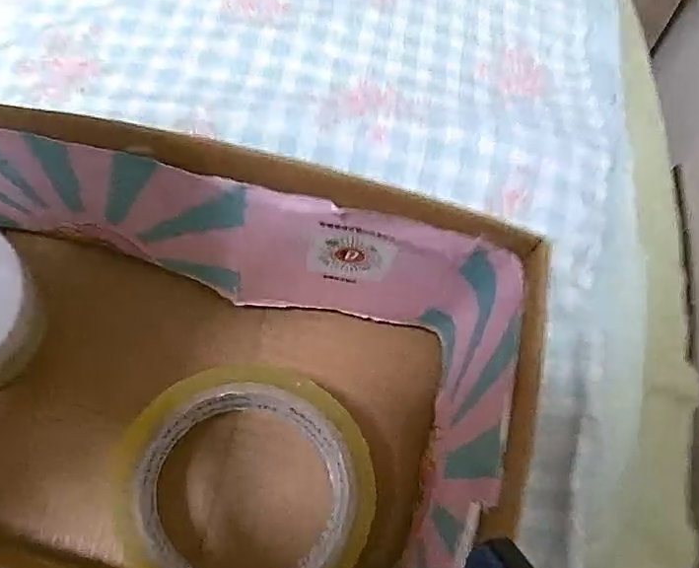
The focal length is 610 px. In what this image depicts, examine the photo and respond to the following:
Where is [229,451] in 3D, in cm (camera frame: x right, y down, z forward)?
(-4.8, 6.8, 23.4)

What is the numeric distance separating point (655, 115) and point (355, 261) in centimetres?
27.6

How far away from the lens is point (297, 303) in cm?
24.7

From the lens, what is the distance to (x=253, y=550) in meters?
0.221

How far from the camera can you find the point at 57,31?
308 mm

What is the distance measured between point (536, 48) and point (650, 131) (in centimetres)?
8.8

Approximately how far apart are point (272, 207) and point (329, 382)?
8.9 cm

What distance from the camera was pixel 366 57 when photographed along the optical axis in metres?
0.322

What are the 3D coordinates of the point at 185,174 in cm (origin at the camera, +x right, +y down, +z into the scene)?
(-5.1, -3.6, 18.5)

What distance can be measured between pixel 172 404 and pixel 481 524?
0.114 meters

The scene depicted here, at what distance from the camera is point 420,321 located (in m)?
0.252

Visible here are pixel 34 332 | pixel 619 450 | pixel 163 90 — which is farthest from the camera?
pixel 163 90

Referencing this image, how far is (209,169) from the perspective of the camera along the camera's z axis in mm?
184

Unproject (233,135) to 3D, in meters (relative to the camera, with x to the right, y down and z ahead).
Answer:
(-0.055, -0.075, 0.291)

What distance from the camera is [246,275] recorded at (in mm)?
231

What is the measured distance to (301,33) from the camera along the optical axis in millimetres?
324

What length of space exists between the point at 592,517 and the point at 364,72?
0.250 m

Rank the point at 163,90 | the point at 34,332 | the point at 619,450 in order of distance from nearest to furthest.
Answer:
the point at 34,332
the point at 619,450
the point at 163,90

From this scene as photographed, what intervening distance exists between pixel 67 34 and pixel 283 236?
218 mm

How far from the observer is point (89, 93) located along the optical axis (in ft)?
0.958

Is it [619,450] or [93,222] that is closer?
[93,222]

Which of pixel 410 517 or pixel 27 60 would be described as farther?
pixel 27 60

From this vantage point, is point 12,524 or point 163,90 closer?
point 12,524
